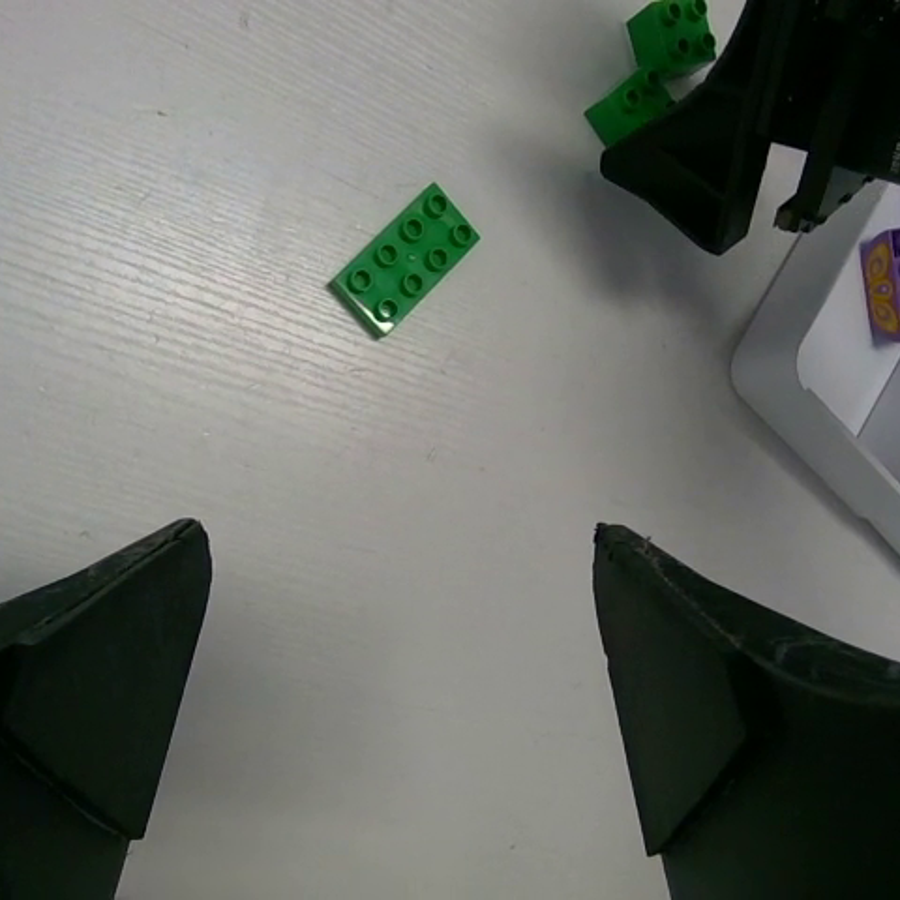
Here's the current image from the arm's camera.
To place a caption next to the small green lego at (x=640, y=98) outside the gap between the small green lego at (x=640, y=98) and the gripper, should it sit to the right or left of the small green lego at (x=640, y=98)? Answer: Right.
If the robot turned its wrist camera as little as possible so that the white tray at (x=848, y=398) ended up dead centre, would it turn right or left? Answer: Right.
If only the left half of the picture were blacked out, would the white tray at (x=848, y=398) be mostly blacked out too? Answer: No.
